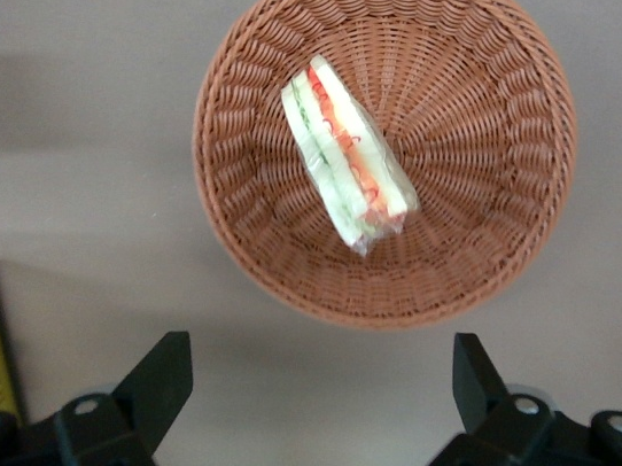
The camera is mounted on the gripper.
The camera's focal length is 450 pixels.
(1) How big is the sideways gap from the hand to the basket seen at 494,122, and which way (centimeters)? A rough figure will do.
Solution: Right: 13 cm.
(2) How far must the end effector move forward until its tips are level with the basket seen at 494,122 (centimeters)? A rough figure will do.
Solution: 22 cm.
(3) As viewed from the wrist camera, by how much is the basket seen at 494,122 above or below the gripper's line (centimeters)? A rough figure will do.
Solution: Up: 8 cm.
